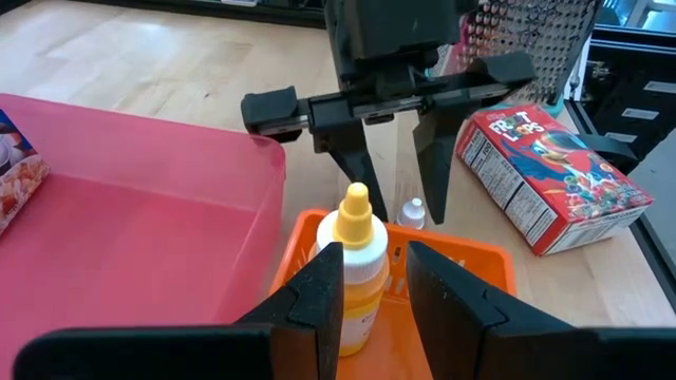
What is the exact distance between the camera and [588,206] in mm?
219

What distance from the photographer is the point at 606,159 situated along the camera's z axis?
0.319 metres

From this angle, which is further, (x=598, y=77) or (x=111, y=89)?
(x=598, y=77)

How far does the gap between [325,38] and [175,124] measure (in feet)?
0.996

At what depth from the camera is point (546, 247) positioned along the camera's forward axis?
0.232m

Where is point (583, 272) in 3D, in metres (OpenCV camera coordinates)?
(0.169, 0.055, 0.235)

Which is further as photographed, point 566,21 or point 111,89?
point 111,89

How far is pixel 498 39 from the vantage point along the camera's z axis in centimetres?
32.1

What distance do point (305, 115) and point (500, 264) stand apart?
5.27 inches

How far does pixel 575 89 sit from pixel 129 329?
18.93 inches

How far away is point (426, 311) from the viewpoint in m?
0.087

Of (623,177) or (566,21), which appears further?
(566,21)

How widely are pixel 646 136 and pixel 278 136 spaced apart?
577 mm

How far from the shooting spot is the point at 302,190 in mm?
275

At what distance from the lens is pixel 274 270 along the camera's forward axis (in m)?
0.225

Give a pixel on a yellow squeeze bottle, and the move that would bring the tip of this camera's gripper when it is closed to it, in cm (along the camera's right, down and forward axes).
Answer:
(358, 265), offset (-0.4, 0.6, 1.1)

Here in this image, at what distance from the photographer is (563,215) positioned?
214 millimetres

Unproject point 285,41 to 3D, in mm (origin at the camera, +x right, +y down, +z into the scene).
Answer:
(-73, -200, 449)
